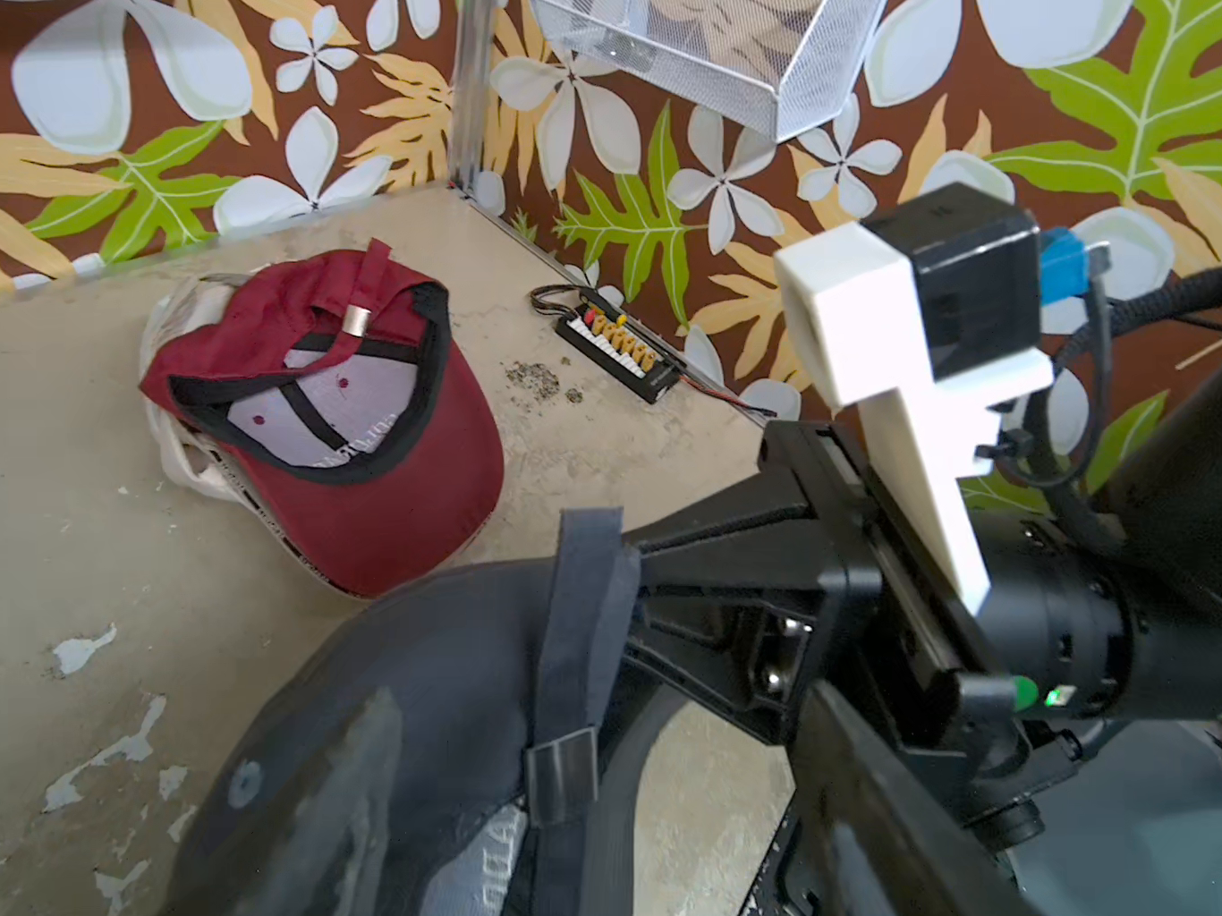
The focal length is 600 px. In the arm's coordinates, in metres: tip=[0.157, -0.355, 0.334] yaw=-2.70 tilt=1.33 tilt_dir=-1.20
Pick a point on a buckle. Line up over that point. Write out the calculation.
Buckle: pixel (560, 771)
Where the gripper would land: (514, 868)
Error right in the picture ~ 0.006 m
Error up in the picture ~ 0.014 m
Picture right, in the arm's axes = (cos(yaw), sin(yaw)) = (cos(-2.70), sin(-2.70)) = (-0.904, -0.427)
Picture up, in the arm's axes = (-sin(yaw), cos(yaw)) = (0.427, -0.904)
Move = error right * picture right + error up * picture up = 0.006 * (-0.904, -0.427) + 0.014 * (0.427, -0.904) = (0.001, -0.015) m
Target = tip + move = (0.157, -0.355) + (0.001, -0.015) = (0.158, -0.370) m
Length of the move = sqrt(0.001**2 + (-0.015)**2) = 0.015 m
Already lined up (within 0.02 m)? 0.015 < 0.02, so yes
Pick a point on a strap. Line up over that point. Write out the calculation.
Strap: pixel (576, 600)
Where the gripper would land: (514, 868)
Error right in the picture ~ 0.004 m
Error up in the picture ~ 0.043 m
Picture right, in the arm's axes = (cos(yaw), sin(yaw)) = (cos(-2.70), sin(-2.70)) = (-0.904, -0.427)
Picture up, in the arm's axes = (-sin(yaw), cos(yaw)) = (0.427, -0.904)
Move = error right * picture right + error up * picture up = 0.004 * (-0.904, -0.427) + 0.043 * (0.427, -0.904) = (0.015, -0.041) m
Target = tip + move = (0.157, -0.355) + (0.015, -0.041) = (0.172, -0.396) m
Length of the move = sqrt(0.015**2 + (-0.041)**2) = 0.044 m
Already lined up (within 0.02 m)? 0.044 >= 0.02, so no
